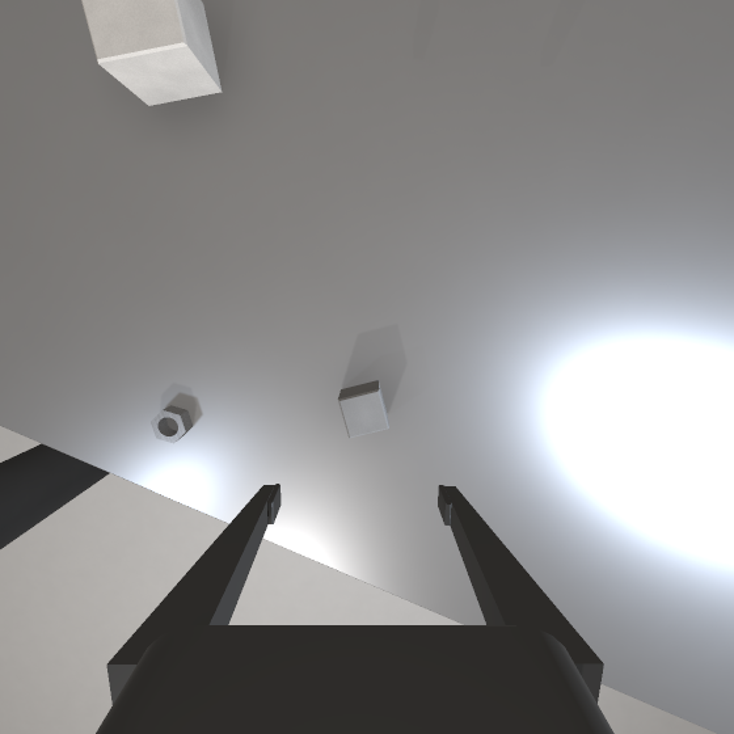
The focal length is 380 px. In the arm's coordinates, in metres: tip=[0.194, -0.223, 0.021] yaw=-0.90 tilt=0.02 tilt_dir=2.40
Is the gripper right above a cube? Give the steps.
Cube: at (363, 409)
Spot straight below the gripper: (364, 412)
Gap right in the image ~ -0.001 m
Gap up in the image ~ 0.002 m
Image right, in the arm's axes = (cos(yaw), sin(yaw)) = (cos(-0.90), sin(-0.90)) = (0.622, -0.783)
Image up, in the arm's axes = (-sin(yaw), cos(yaw)) = (0.783, 0.622)
Move = gap right * image right + gap up * image up = -0.001 * (0.622, -0.783) + 0.002 * (0.783, 0.622) = (0.001, 0.002) m
Target = tip + move = (0.194, -0.223) + (0.001, 0.002) = (0.195, -0.221) m
Distance to move = sqrt(0.001**2 + 0.002**2) = 0.002 m
Lined up (within 0.02 m)? 0.002 < 0.02, so yes
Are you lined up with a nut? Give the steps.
Nut: at (165, 429)
Spot straight below the gripper: (364, 412)
Gap right in the image ~ -0.168 m
Gap up in the image ~ -0.026 m
Image right, in the arm's axes = (cos(yaw), sin(yaw)) = (cos(-0.90), sin(-0.90)) = (0.622, -0.783)
Image up, in the arm's axes = (-sin(yaw), cos(yaw)) = (0.783, 0.622)
Move = gap right * image right + gap up * image up = -0.168 * (0.622, -0.783) + (-0.026) * (0.783, 0.622) = (-0.125, 0.115) m
Target = tip + move = (0.194, -0.223) + (-0.125, 0.115) = (0.069, -0.108) m
Distance to move = sqrt((-0.125)**2 + 0.115**2) = 0.170 m
Lined up (within 0.02 m)? 0.170 >= 0.02, so no
